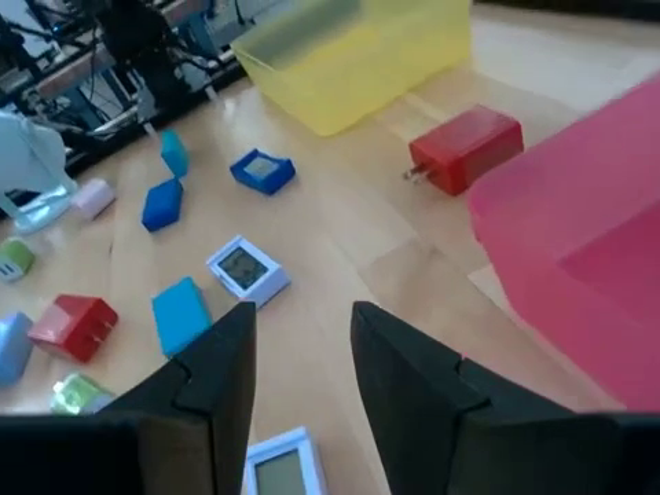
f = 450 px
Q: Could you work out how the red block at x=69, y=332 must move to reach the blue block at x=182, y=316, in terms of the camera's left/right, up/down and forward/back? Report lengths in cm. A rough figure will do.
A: right by 9 centimeters, up by 2 centimeters, back by 3 centimeters
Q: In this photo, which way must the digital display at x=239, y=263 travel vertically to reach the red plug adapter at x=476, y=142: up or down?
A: up
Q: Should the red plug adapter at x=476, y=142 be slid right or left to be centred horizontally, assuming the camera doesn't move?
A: left
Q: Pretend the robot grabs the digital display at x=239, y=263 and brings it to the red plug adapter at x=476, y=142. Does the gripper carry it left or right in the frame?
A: right
